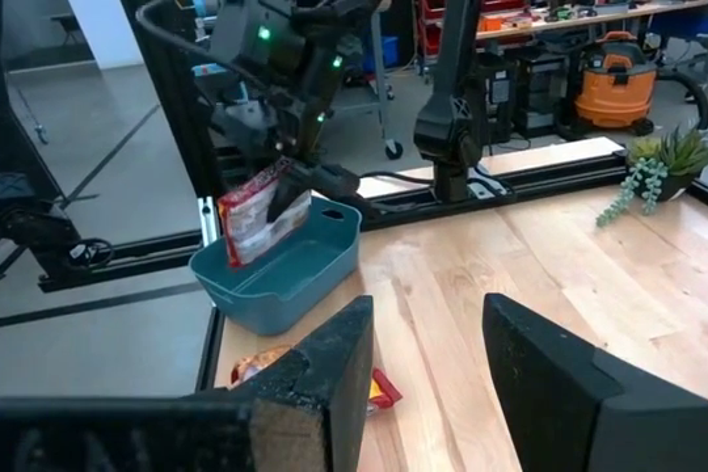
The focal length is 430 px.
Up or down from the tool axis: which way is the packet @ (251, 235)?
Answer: down
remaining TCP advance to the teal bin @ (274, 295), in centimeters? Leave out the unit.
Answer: 31.7
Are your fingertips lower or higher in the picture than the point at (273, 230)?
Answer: Lower
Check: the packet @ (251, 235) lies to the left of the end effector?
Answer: Yes
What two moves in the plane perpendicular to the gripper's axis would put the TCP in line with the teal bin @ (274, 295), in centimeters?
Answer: left by 13.3, down by 16.5
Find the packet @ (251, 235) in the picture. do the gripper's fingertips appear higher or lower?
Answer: Lower
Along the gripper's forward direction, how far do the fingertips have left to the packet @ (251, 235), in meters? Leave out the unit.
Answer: 0.351
